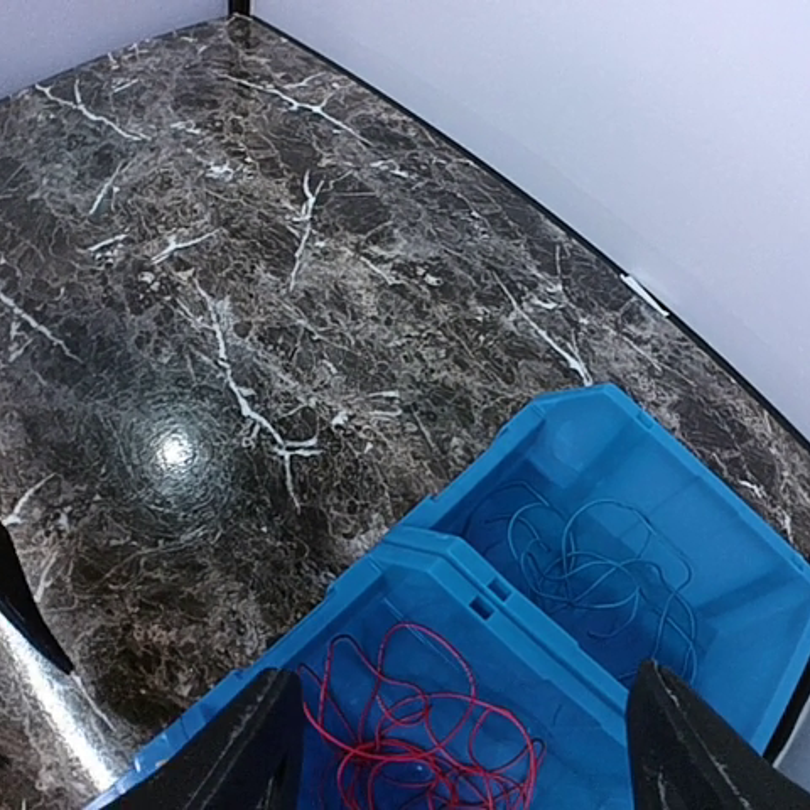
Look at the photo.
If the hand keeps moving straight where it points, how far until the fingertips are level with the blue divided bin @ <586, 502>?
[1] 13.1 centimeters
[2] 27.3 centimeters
2
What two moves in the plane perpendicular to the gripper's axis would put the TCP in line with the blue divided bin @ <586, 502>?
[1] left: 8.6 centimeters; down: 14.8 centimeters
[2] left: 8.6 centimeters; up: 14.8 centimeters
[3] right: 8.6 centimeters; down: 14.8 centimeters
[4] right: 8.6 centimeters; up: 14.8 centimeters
3
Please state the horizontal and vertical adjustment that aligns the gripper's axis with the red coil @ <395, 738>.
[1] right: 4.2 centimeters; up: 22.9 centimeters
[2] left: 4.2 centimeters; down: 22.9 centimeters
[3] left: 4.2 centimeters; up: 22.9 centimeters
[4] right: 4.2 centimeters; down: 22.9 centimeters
2
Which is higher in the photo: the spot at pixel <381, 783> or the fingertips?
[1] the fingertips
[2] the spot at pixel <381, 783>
1
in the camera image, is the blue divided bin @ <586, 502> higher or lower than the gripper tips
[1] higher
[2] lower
1
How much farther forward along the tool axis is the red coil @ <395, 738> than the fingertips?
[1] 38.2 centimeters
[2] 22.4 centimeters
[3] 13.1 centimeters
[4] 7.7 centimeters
3
